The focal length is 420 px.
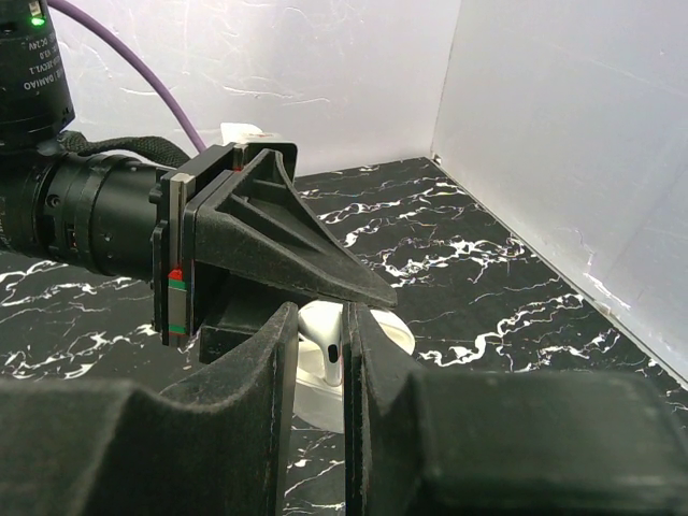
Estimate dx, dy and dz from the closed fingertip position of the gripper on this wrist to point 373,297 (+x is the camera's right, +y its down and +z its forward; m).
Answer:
(0.019, -0.003, 0.016)

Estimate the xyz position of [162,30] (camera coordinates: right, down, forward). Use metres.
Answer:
(-0.227, -0.289, 0.523)

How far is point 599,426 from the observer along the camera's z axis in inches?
1.24

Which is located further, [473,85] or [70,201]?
[473,85]

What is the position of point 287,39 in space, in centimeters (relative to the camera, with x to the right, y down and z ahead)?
(-8.0, -31.2, 58.8)

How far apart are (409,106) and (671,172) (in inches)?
16.38

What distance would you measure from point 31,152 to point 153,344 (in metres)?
0.29

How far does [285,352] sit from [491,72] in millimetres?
663

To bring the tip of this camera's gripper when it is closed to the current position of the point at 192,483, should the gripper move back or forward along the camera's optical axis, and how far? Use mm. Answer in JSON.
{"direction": "back", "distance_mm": 108}

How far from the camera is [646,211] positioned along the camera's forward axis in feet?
1.56

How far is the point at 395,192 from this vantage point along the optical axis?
68.3 centimetres

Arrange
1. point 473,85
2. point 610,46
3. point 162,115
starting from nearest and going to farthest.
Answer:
point 610,46 < point 162,115 < point 473,85

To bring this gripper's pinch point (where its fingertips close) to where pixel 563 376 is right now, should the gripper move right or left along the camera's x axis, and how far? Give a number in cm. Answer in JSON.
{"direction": "right", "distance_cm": 2.6}

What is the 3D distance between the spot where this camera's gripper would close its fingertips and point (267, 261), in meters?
0.03

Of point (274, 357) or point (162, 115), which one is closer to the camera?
point (274, 357)

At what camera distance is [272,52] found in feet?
1.94

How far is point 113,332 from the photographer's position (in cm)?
43.8

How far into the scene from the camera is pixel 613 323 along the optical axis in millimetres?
502

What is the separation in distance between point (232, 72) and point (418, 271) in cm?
37.5

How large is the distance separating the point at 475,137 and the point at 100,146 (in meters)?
0.62

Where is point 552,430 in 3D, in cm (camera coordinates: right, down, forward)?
(1.5, 1.3, 3.1)

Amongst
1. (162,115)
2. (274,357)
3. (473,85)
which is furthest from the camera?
(473,85)

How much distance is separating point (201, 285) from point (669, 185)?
502 mm

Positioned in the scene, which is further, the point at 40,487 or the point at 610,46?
the point at 610,46

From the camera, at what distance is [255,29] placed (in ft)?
1.85

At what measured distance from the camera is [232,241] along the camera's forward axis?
6.16 inches

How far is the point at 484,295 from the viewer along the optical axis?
521 mm
